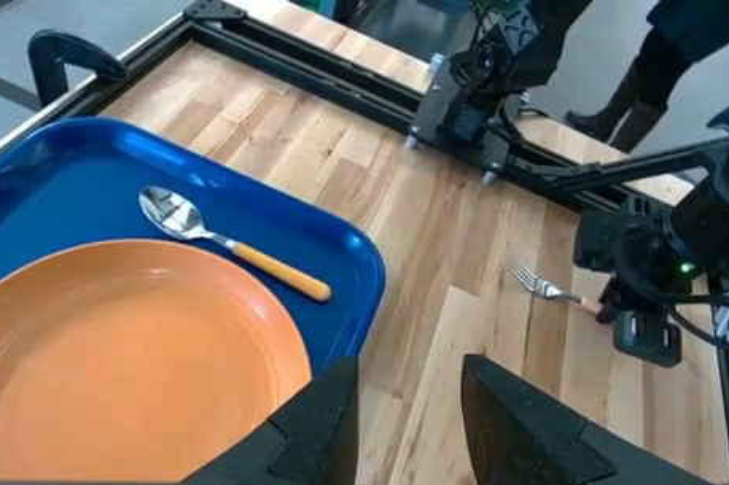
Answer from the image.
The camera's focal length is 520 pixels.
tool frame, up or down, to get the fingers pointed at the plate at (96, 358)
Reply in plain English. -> To aim directly at the plate at (96, 358), the end effector must shift, in its own frame, down.
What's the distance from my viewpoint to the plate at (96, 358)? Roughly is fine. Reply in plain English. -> The plate at (96, 358) appears at a camera distance of 39 cm.
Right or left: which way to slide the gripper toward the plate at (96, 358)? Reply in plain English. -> Aligning the TCP with the plate at (96, 358) requires a shift to the left.
